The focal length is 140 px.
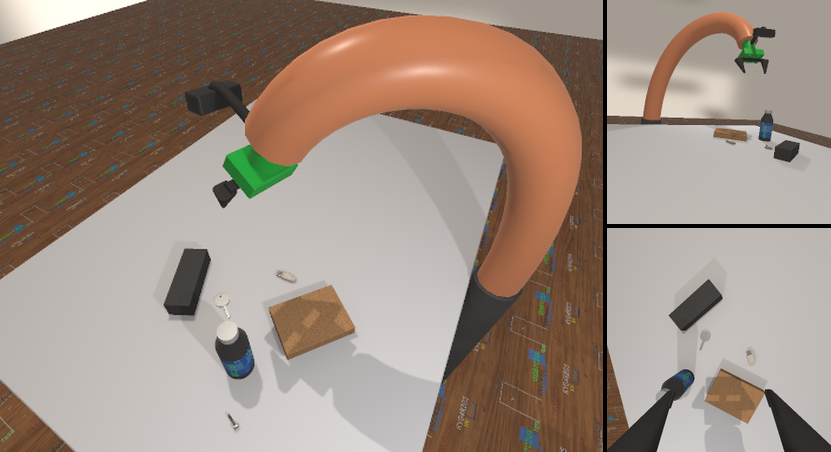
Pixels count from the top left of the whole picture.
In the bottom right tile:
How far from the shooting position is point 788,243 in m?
0.34

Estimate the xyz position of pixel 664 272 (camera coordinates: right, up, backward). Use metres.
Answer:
(-0.151, 0.181, -0.383)

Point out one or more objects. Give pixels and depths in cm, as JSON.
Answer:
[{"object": "box", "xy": [734, 396], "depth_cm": 35.0}, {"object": "key", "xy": [704, 338], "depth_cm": 37.3}, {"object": "block", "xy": [696, 306], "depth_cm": 33.9}, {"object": "bottle", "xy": [677, 384], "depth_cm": 29.1}, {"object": "USB stick", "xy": [750, 358], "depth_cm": 35.4}]

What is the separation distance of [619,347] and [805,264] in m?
0.56

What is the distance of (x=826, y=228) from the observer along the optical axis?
333mm

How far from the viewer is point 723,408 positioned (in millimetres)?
354

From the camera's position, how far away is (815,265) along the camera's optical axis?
33.8 cm

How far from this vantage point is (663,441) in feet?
1.32

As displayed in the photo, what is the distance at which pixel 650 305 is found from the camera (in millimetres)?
391

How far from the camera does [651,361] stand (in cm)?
39.7

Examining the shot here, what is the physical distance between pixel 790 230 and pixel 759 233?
0.07m

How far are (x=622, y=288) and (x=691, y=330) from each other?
234 millimetres

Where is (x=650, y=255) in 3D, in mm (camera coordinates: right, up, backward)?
(-189, 228, -386)

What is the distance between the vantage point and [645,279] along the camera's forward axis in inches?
15.36
